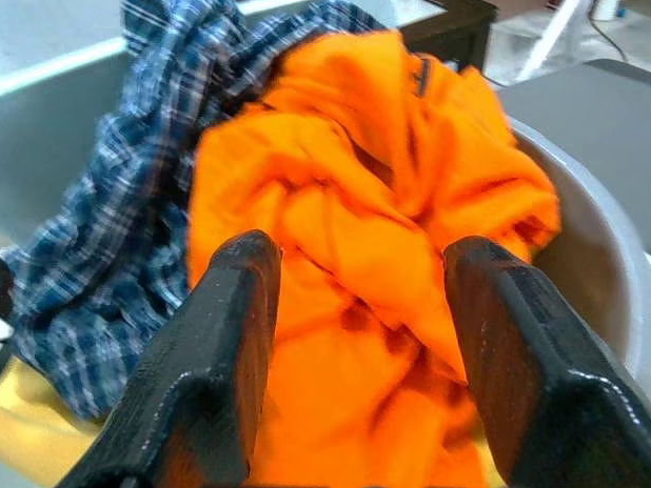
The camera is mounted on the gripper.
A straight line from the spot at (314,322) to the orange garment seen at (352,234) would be 4 centimeters long.
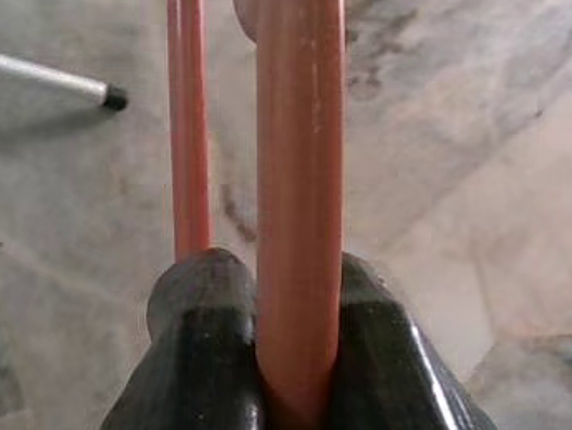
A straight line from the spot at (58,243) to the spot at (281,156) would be 75 centimeters long.
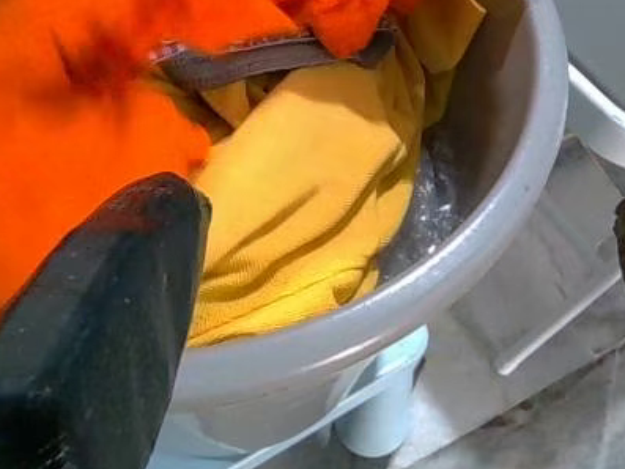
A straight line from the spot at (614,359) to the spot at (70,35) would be 86 centimeters long.
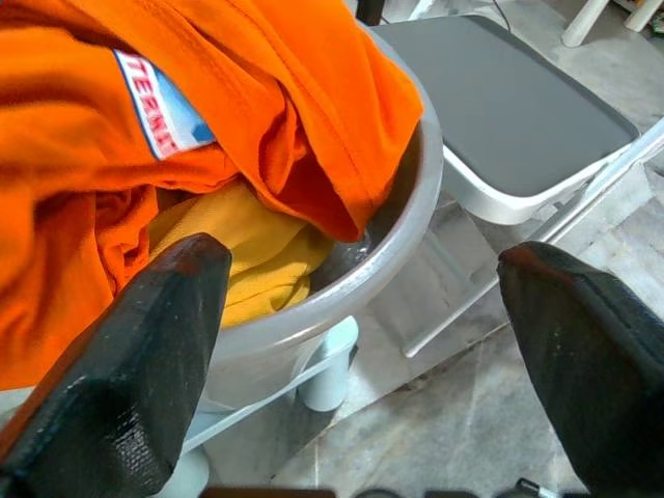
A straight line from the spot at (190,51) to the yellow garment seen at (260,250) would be 10 centimeters long.
